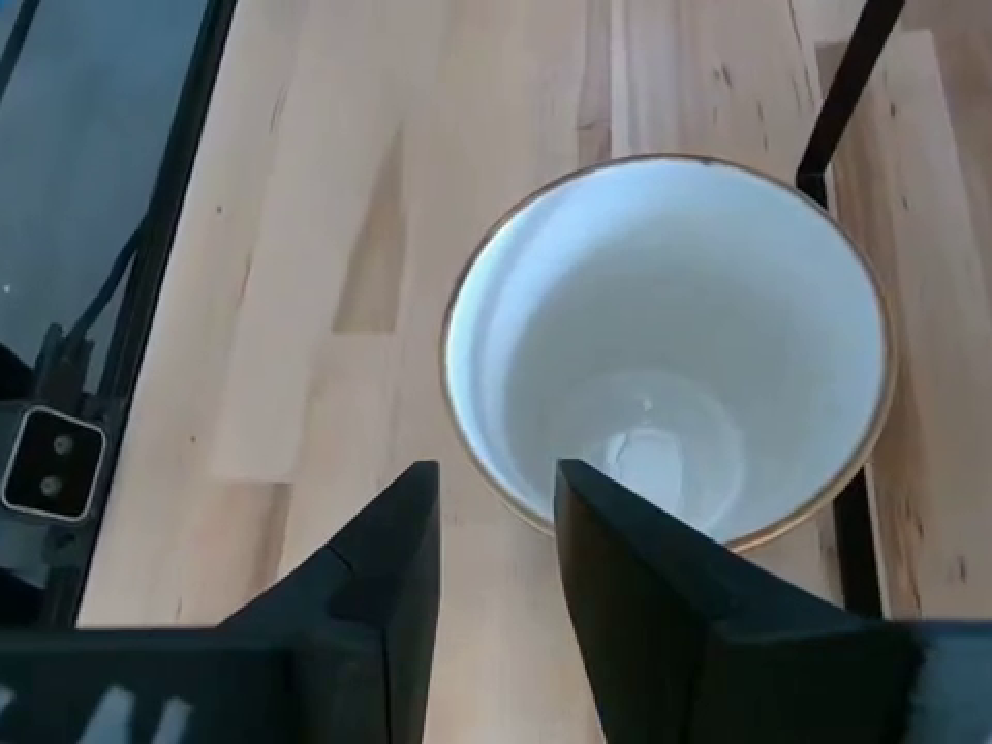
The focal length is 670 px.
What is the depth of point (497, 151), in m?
0.320
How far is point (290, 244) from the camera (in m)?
0.333
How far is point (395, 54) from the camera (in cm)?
36.0
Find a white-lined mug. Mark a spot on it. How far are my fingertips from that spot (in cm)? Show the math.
Where the fingertips would meet: at (507, 489), depth ≈ 10.9 cm
White-lined mug: at (703, 422), depth ≈ 24.8 cm
Forward = object depth - fingertip depth = 24.8 - 10.9 = 13.9 cm
Right of the fingertips ≈ 8.6 cm
Down from the fingertips ≈ -0.1 cm
Distance = sqrt(forward^2 + right^2 + down^2) = sqrt(13.9^2 + 8.6^2 + (-0.1)^2) = 16.3 cm
